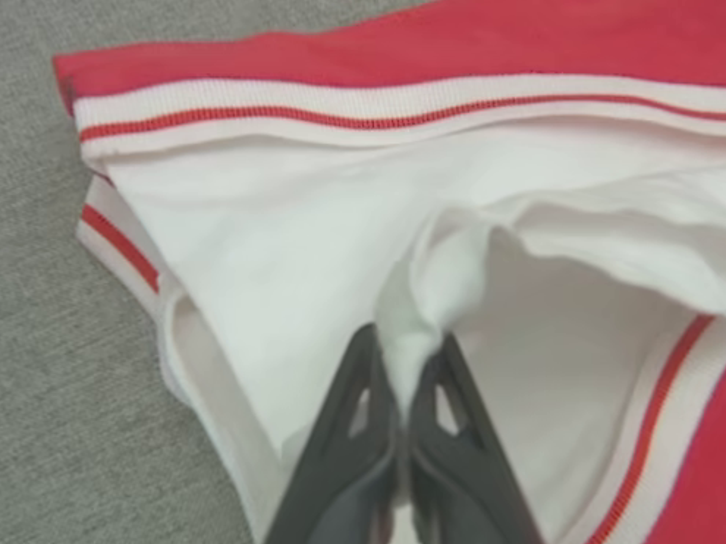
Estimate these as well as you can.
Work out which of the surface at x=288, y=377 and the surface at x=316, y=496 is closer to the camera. The surface at x=316, y=496.
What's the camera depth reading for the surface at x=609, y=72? 17.4 cm.
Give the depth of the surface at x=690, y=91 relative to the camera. 17.2 cm.
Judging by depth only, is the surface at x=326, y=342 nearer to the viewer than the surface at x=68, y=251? Yep.
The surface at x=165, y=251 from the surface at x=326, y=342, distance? 4.0 cm.
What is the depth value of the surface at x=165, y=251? 15.0 cm.
